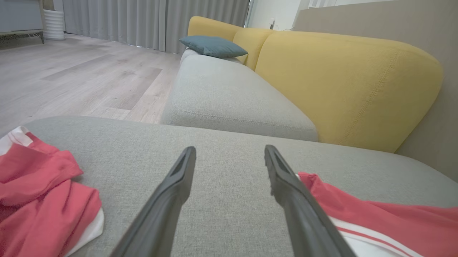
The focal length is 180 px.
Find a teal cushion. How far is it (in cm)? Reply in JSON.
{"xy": [213, 46], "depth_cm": 147.0}
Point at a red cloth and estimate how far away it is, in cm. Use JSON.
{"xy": [50, 207], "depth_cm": 13.6}
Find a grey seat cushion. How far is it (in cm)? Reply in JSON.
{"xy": [126, 152], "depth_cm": 25.6}
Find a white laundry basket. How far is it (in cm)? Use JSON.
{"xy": [53, 33], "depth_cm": 219.2}
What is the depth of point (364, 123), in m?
0.572
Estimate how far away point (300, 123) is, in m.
0.627
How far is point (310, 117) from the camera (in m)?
0.755
